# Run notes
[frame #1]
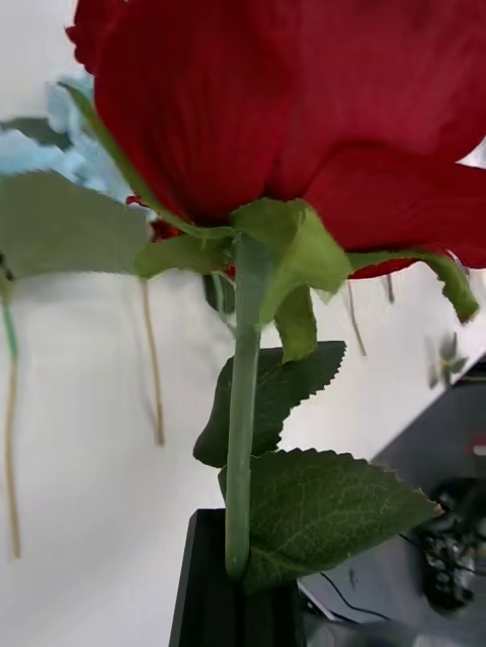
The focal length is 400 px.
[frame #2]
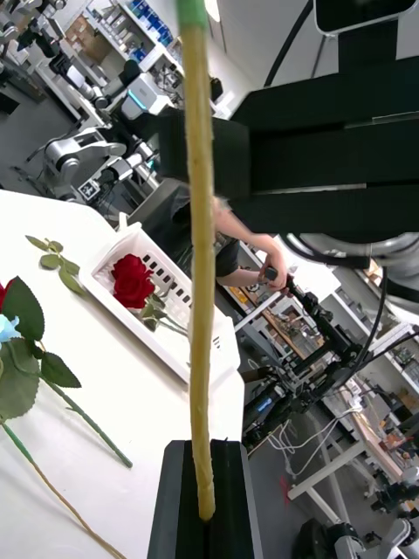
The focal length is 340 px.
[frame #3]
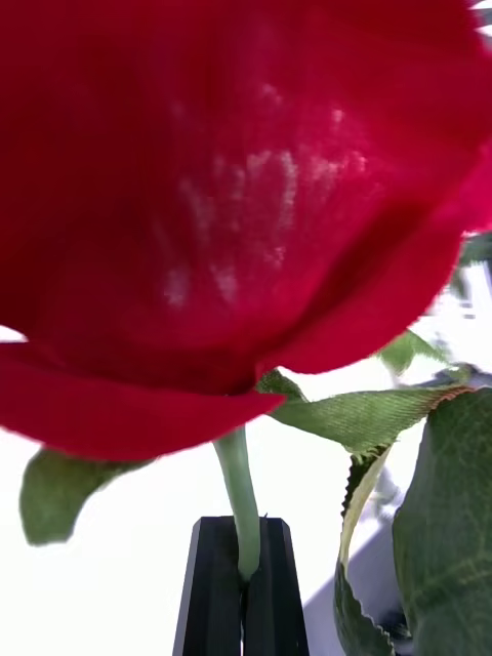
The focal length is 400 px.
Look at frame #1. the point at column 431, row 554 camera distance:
2065 mm
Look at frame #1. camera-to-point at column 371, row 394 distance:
566 mm
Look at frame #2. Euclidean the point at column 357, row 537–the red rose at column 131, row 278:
2337 mm
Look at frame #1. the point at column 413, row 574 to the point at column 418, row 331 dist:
2050 mm
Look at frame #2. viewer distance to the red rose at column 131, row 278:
725 mm
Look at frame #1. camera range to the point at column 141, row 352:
343 mm
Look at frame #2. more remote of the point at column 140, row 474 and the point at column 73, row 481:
The point at column 140, row 474
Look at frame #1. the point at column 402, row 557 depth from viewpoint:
2026 mm
